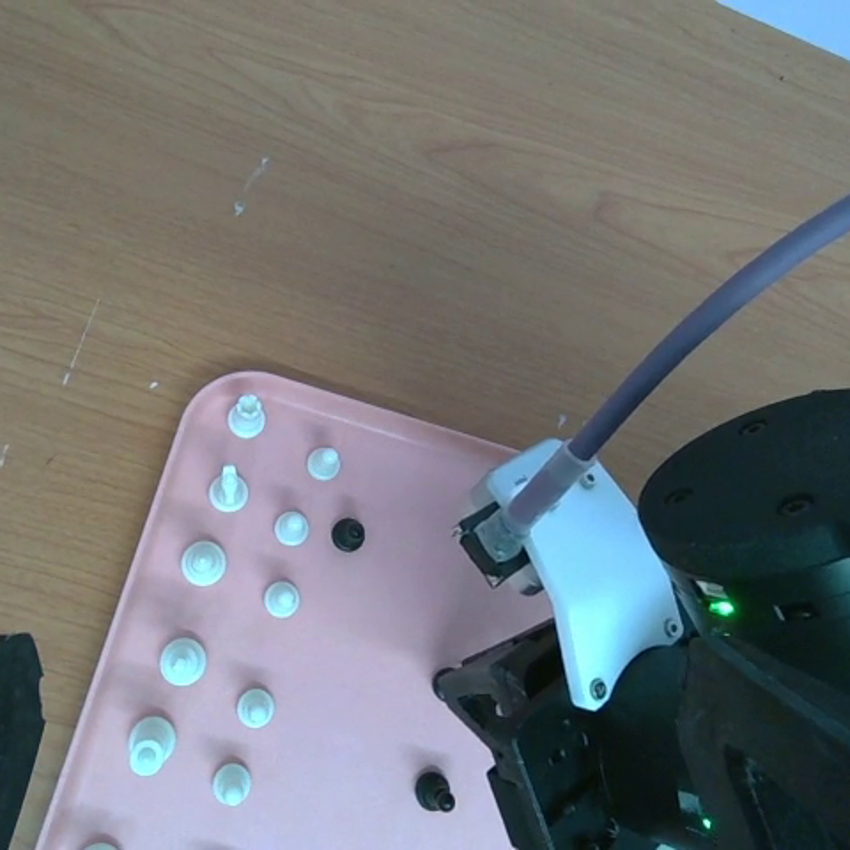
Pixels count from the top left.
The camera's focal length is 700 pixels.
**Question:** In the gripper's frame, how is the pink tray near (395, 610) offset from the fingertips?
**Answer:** right: 0.017 m, down: 0.143 m, forward: 0.188 m

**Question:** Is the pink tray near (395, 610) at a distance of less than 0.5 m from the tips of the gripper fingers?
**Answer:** yes

